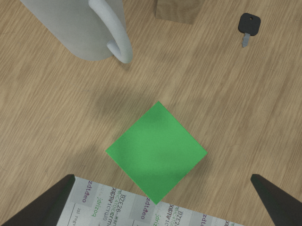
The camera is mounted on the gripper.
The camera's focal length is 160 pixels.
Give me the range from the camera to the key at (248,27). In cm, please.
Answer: About 21.0 centimetres from the camera.
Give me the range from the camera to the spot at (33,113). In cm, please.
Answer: About 18.9 centimetres from the camera.
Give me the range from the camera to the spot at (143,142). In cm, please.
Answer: About 13.5 centimetres from the camera.
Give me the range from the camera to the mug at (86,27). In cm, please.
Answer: About 13.3 centimetres from the camera.
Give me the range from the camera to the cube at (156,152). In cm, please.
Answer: About 13.5 centimetres from the camera.
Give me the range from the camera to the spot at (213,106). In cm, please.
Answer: About 20.3 centimetres from the camera.
